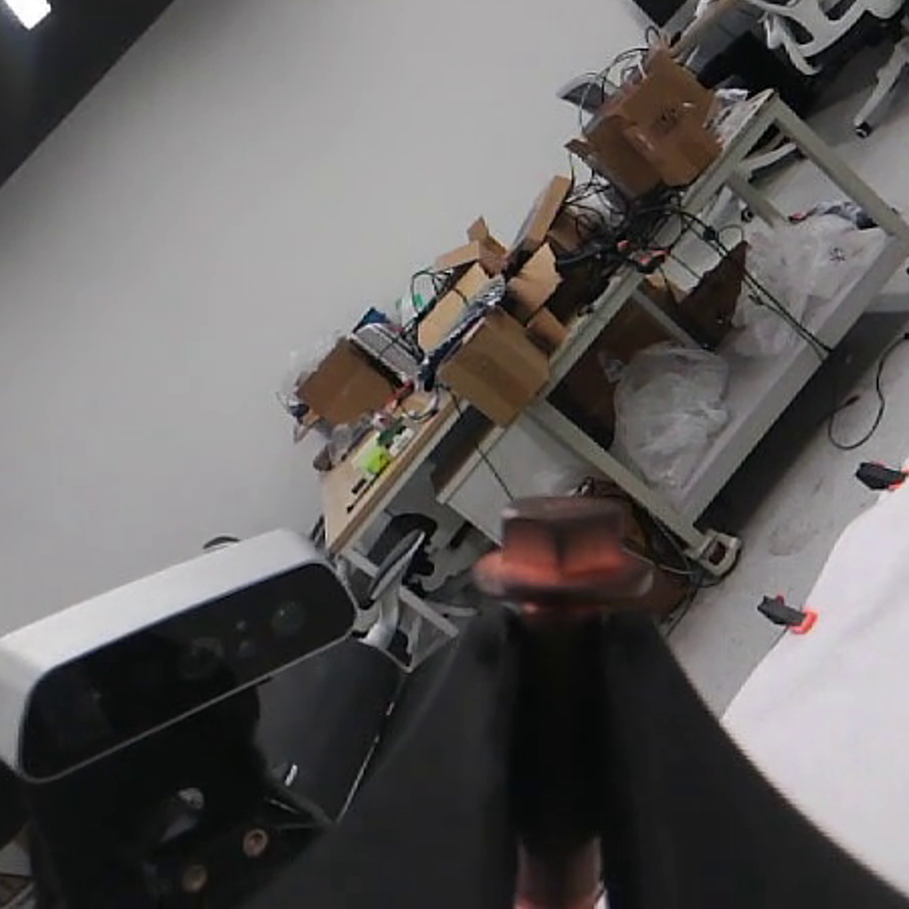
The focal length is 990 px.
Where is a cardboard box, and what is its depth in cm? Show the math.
Location: (495, 368)
Edge pixels: (464, 338), (531, 397)
Size in the image = sqrt((531 - 464)^2 + (397 - 338)^2) = 89 px
Physical size: about 21.8 cm
Distance = focal length * physical size / size in the image = 990 * 21.8 / 89 = 242.5 cm
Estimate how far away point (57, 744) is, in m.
0.170
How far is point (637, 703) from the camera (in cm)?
9.3
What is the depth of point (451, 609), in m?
3.136
